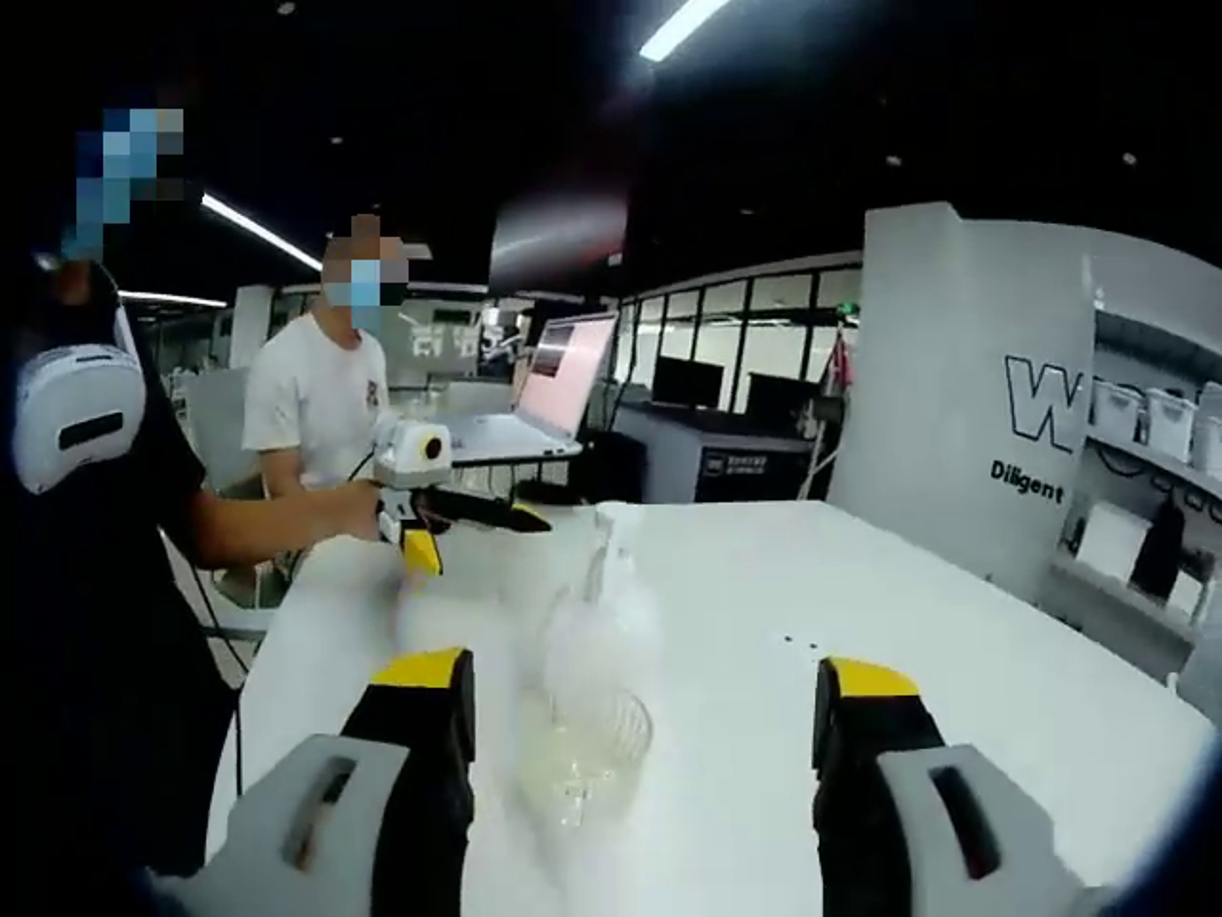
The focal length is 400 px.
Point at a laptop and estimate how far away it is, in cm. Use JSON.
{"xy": [541, 428], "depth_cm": 75.6}
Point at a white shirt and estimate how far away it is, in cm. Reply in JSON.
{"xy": [316, 392], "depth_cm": 59.3}
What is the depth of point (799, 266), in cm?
303.4
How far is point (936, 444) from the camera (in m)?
1.955
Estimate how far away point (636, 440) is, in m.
2.784
